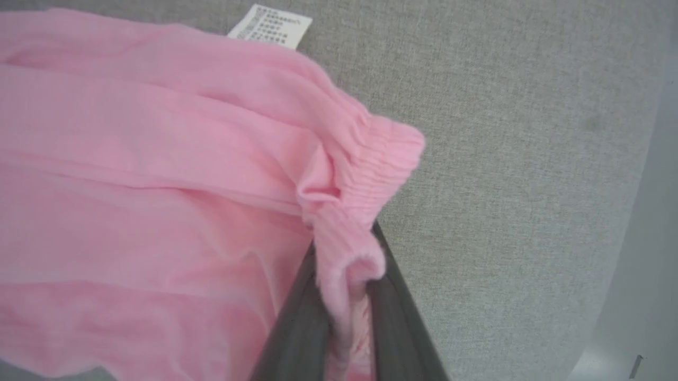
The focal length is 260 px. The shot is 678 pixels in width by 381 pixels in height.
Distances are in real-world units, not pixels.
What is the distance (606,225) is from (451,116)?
127 millimetres

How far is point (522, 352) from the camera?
0.524 feet

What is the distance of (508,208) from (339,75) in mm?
117

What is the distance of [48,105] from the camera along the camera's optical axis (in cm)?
10.0

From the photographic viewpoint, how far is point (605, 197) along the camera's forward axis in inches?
6.12

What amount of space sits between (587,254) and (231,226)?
20.8 centimetres

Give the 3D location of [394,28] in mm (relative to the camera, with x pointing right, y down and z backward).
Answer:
(26, -76, -122)

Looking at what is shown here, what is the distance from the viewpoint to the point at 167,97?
10.6 centimetres

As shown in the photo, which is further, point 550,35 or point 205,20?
point 550,35

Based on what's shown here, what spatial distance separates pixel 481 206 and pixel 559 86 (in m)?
0.079

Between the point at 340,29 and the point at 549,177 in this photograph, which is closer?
the point at 340,29

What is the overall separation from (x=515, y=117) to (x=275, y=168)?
0.129 metres

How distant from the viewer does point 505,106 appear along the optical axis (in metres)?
0.138

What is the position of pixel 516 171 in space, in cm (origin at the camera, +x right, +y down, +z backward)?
(9.8, -1.0, -14.4)

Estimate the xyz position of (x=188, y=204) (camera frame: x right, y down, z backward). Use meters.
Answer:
(-0.065, 0.006, -0.112)

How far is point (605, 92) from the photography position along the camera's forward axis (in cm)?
14.7

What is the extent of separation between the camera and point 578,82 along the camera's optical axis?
143mm

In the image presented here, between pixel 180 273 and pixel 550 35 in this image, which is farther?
pixel 550 35

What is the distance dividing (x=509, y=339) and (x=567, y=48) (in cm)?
17.3

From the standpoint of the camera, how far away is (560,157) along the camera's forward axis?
0.147 metres

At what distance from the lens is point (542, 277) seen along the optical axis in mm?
155
